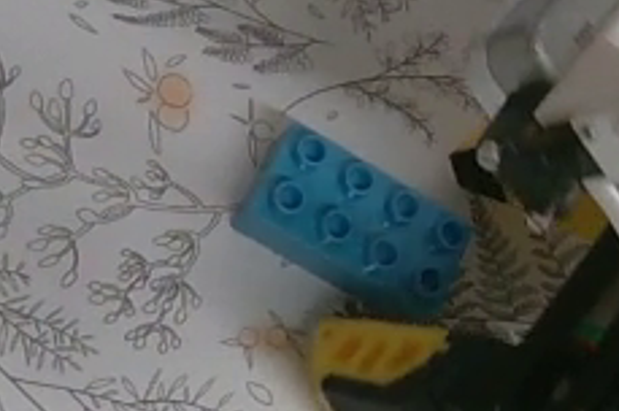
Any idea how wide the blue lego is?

1.4 inches

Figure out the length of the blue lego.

2.6 inches

